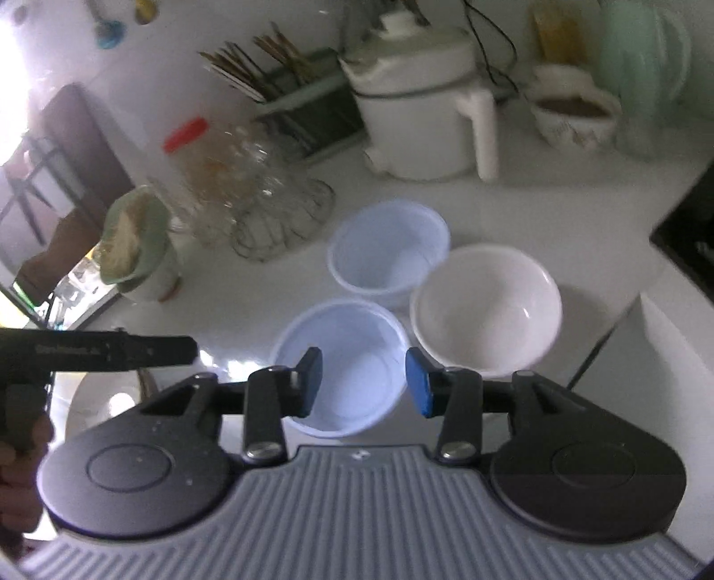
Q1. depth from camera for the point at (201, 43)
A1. The point at (201, 43) sits about 41.2 cm away.

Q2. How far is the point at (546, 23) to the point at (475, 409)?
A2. They're about 93.2 cm apart.

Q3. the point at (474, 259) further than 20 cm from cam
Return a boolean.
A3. True

